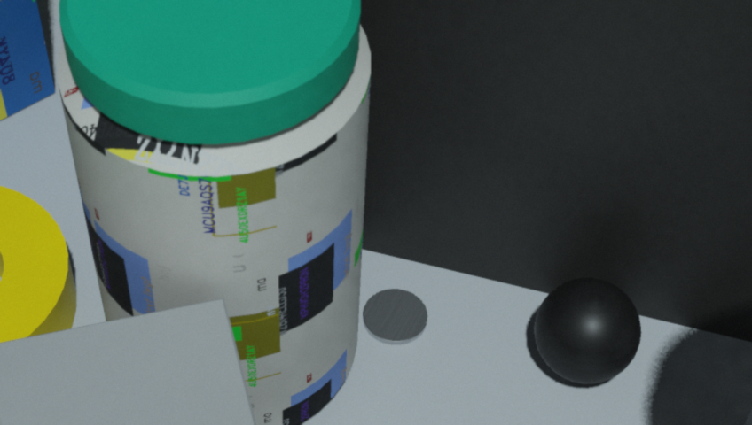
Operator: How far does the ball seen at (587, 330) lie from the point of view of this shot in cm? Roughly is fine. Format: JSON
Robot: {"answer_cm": 37}
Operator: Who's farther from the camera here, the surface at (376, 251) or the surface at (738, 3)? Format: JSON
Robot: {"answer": "surface at (376, 251)"}
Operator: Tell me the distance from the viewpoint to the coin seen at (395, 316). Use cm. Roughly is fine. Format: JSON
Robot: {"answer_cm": 41}
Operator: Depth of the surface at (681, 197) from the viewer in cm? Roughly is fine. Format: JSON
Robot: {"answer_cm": 37}
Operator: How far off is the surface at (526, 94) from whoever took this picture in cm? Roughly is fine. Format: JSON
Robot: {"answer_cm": 36}
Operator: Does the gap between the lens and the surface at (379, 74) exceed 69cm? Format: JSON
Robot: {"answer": false}
